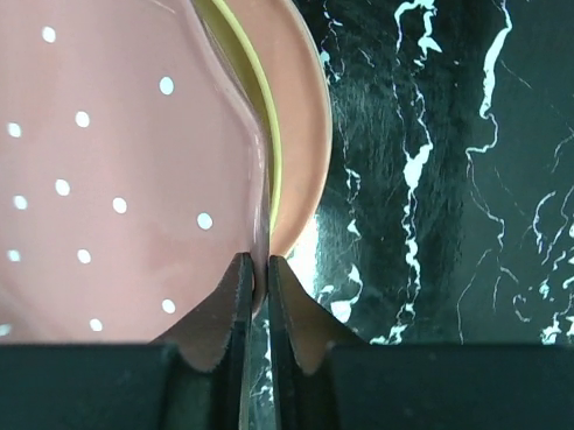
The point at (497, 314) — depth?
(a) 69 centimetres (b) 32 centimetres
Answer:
(b) 32 centimetres
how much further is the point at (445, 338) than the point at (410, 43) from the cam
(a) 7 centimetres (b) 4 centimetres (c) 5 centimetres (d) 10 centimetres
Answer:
(a) 7 centimetres
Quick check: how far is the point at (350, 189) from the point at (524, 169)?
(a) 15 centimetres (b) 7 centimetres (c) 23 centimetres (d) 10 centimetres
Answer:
(d) 10 centimetres
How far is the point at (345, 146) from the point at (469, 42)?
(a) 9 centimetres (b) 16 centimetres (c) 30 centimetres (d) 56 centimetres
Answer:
(a) 9 centimetres
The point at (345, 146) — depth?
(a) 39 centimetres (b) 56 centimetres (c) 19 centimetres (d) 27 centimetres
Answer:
(d) 27 centimetres
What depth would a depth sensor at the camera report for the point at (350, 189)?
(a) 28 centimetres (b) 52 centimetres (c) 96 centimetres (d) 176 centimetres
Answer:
(a) 28 centimetres
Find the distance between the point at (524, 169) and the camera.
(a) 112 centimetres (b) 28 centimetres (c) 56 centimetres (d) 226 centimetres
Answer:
(b) 28 centimetres
